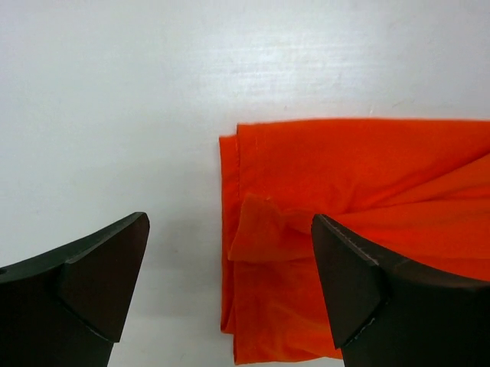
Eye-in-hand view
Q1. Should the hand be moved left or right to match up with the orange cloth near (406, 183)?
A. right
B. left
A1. A

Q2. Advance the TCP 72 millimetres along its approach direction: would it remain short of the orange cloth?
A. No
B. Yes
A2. A

